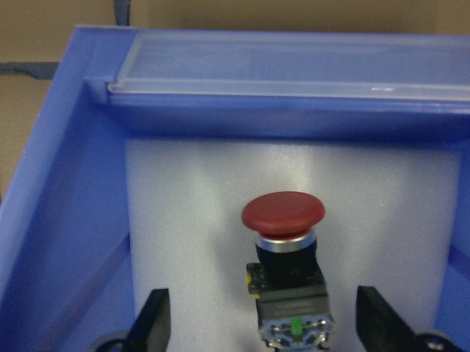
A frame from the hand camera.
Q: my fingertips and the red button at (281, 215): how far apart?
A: 40 mm
